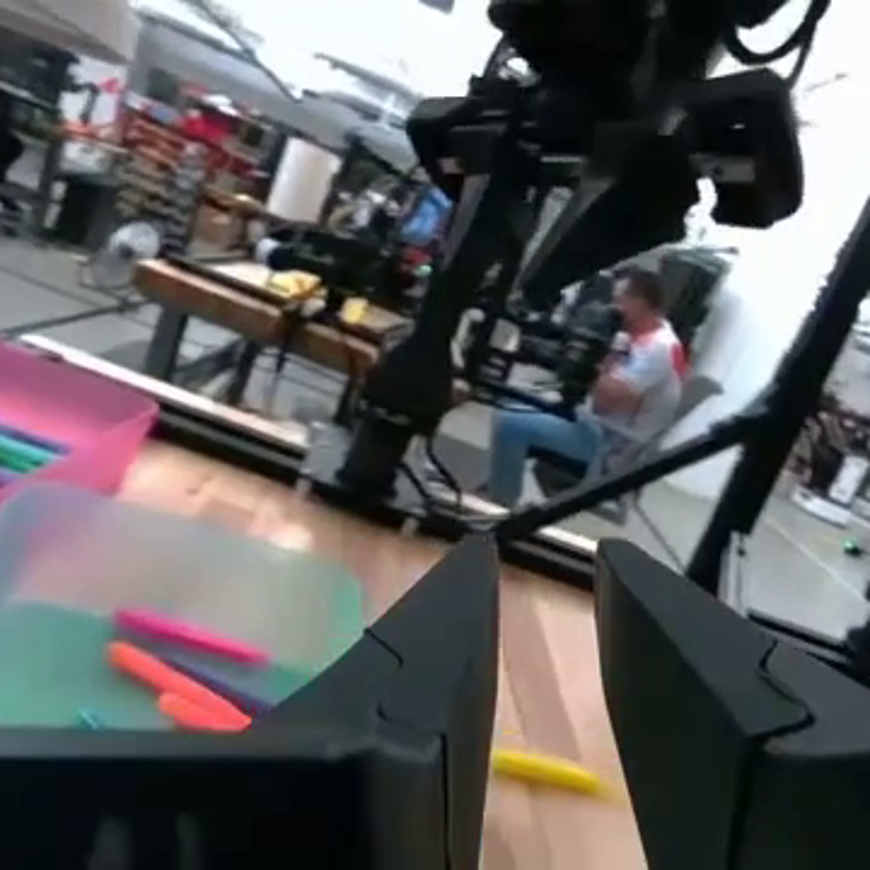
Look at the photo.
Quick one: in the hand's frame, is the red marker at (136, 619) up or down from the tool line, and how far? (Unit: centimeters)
17.2 cm down
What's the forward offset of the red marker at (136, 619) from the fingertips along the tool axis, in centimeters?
25.6 cm
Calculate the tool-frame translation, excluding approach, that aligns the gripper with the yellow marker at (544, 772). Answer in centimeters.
1.9 cm right; 26.0 cm down
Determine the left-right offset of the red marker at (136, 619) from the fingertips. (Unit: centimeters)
19.6 cm left
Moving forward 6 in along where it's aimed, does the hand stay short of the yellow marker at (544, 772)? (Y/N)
Y
